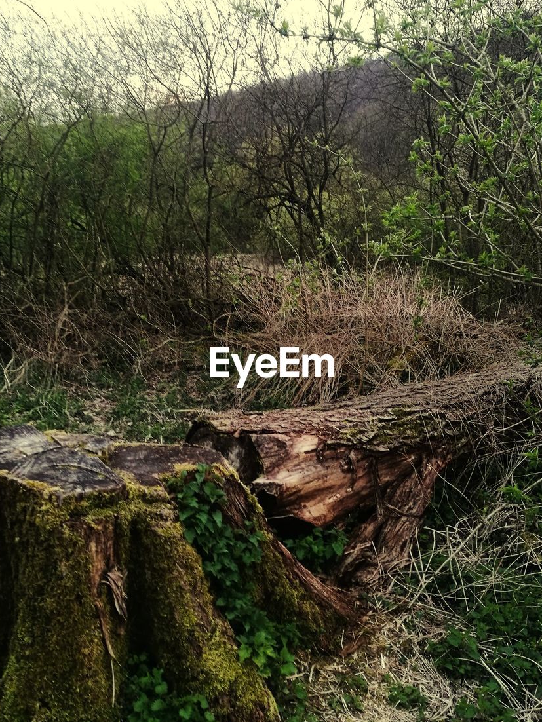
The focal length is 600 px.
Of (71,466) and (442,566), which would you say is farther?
(442,566)

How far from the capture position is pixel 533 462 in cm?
357

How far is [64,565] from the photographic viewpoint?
2.08 meters

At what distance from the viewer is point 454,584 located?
3.25 metres

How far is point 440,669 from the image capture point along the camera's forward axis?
9.00 feet

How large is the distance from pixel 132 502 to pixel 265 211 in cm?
791

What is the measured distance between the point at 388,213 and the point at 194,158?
15.2 feet

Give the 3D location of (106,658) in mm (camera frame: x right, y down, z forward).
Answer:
(-583, 1053, 2133)

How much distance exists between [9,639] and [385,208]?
31.7 feet

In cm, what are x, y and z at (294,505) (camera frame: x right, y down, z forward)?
(12, 75, 313)

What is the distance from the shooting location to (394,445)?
11.8 feet

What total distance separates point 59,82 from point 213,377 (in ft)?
13.6

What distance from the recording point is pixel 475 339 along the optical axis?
611 centimetres

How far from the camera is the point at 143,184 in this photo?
25.9ft

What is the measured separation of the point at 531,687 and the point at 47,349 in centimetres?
539

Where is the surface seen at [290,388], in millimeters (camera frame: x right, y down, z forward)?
(179, 256, 5663)

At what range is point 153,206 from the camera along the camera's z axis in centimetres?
794

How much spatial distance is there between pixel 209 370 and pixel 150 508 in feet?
14.2

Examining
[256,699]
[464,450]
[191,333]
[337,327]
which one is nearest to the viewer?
[256,699]

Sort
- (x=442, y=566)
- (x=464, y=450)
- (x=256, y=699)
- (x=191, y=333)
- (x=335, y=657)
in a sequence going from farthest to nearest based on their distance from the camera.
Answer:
(x=191, y=333)
(x=464, y=450)
(x=442, y=566)
(x=335, y=657)
(x=256, y=699)

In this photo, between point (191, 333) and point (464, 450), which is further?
point (191, 333)

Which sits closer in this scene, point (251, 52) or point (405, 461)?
point (405, 461)

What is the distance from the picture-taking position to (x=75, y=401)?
5.79 m
